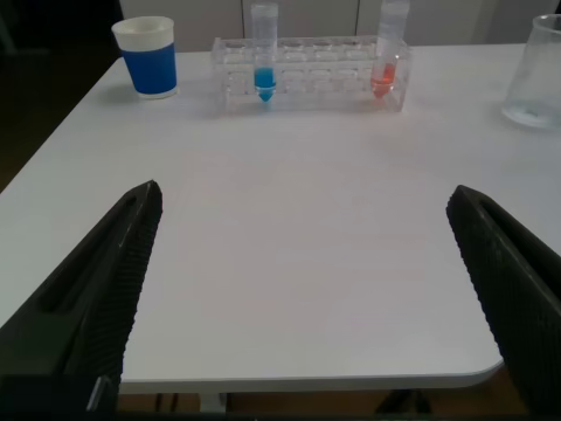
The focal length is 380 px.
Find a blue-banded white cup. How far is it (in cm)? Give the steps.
Pixel: (144, 34)
Edges: (124, 59), (174, 56)
Apparent size = √((174 − 124)² + (59 − 56)²) = 50 px
Actual size ≈ 6.4 cm
Distance = focal length × actual size / apparent size = 380 × 6.4 / 50 = 48.6 cm
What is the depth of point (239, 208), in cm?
34.6
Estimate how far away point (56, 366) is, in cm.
6.3
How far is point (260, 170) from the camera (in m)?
0.391
